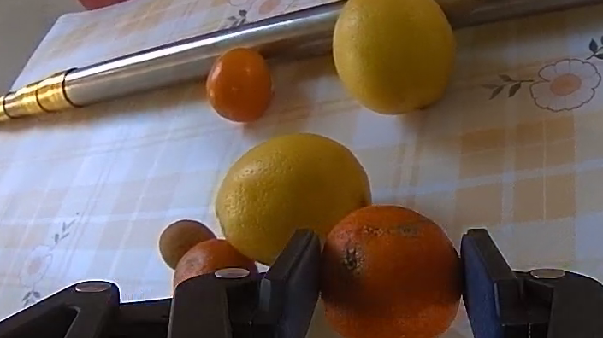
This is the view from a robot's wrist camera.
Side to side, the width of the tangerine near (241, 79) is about 3.6 cm.
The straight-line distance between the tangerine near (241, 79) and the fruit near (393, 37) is 10.4 cm.
